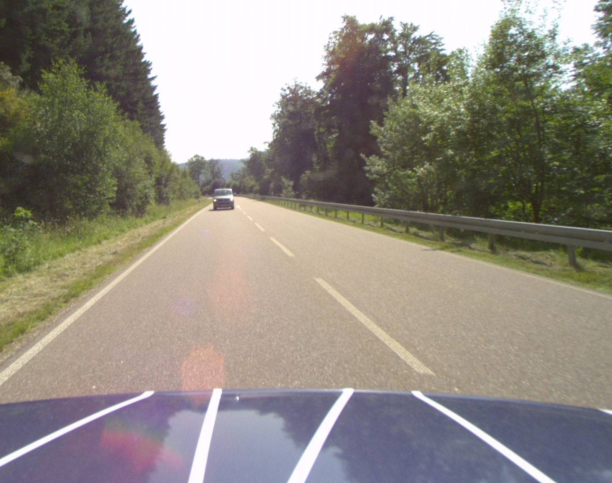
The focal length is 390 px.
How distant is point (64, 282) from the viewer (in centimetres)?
680

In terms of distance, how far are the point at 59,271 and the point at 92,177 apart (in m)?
6.34

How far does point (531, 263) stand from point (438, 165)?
433 inches

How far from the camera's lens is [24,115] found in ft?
38.2

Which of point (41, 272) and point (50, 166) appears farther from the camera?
point (50, 166)

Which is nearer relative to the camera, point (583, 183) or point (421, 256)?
point (421, 256)

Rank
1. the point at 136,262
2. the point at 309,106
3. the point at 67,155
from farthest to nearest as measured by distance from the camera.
1. the point at 309,106
2. the point at 67,155
3. the point at 136,262

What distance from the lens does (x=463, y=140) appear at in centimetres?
1395

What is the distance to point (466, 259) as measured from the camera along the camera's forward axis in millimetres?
9812

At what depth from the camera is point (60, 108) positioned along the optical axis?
485 inches

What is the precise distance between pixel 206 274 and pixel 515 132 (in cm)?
1184

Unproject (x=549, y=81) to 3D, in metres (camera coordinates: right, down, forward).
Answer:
(8.40, -5.81, 15.62)

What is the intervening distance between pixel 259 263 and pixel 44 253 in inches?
203

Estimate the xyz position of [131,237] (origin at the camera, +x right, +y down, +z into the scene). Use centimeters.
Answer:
(-683, -9, 1413)

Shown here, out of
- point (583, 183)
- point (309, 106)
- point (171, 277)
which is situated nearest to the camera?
point (171, 277)

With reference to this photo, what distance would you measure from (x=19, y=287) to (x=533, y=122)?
612 inches

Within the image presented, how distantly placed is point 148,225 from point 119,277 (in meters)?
13.1

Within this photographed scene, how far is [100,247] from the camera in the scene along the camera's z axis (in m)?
11.8

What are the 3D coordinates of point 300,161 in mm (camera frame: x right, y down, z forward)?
(-1630, -15974, 77879)

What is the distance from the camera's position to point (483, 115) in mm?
13694

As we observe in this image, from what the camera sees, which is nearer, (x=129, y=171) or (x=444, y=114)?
(x=444, y=114)

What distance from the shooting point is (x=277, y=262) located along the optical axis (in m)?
9.15

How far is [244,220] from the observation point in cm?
2170
